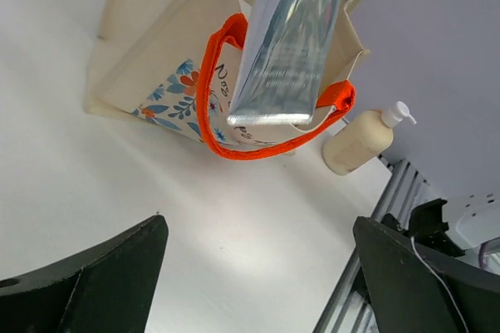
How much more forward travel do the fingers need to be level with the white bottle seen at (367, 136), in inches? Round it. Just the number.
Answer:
13
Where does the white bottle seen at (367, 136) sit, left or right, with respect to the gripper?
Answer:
right
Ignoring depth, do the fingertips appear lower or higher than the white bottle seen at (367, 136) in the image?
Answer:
lower
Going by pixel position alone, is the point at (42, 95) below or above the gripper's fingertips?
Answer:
above
